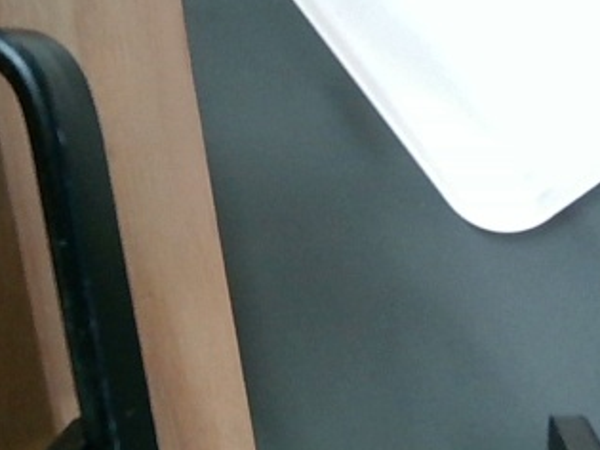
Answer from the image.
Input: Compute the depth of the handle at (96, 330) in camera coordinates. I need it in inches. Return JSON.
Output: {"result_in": 5.1}
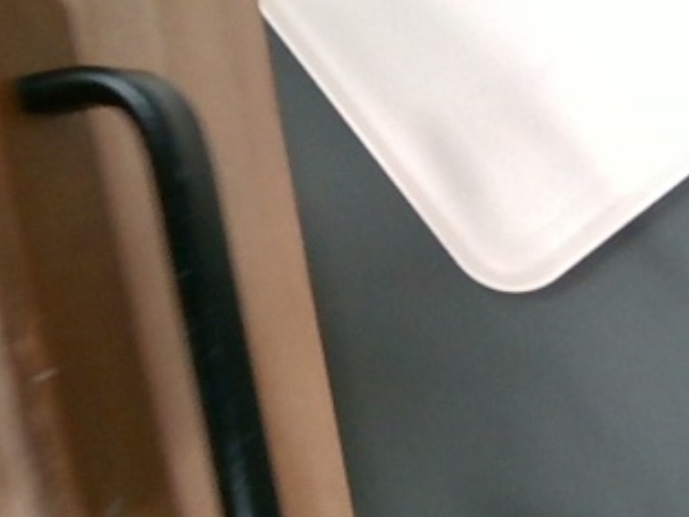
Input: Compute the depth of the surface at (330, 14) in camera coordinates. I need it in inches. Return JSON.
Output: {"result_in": 16.4}
